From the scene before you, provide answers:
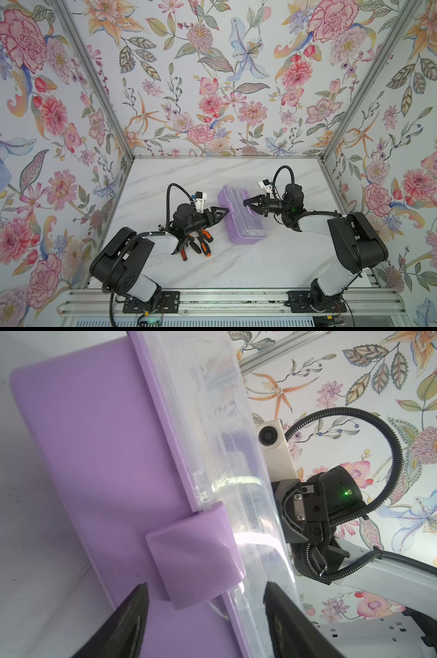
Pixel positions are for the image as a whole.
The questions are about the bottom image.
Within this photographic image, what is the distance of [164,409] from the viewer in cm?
9.3

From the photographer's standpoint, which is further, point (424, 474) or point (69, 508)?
point (424, 474)

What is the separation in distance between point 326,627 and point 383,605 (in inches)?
15.95

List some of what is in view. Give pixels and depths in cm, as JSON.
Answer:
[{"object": "floral wall", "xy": [402, 387], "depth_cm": 59.0}, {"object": "box", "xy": [95, 450], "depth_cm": 9.3}]

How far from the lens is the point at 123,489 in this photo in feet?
0.323

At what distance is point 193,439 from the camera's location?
105 mm

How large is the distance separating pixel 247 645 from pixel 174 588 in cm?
6.3

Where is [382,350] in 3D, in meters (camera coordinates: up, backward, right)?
(0.426, -0.599, 0.513)

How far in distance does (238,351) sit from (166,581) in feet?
2.463

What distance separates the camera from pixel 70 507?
9.6cm

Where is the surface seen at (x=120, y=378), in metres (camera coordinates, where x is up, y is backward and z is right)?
(0.056, -0.090, -0.050)

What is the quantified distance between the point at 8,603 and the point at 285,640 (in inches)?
6.80

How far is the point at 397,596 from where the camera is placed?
11.67 inches

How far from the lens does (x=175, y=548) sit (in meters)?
0.105

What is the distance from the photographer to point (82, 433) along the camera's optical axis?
91mm

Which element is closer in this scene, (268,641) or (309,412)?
(268,641)

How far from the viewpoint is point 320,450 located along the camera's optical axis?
2.165 feet

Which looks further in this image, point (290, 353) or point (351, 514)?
point (290, 353)
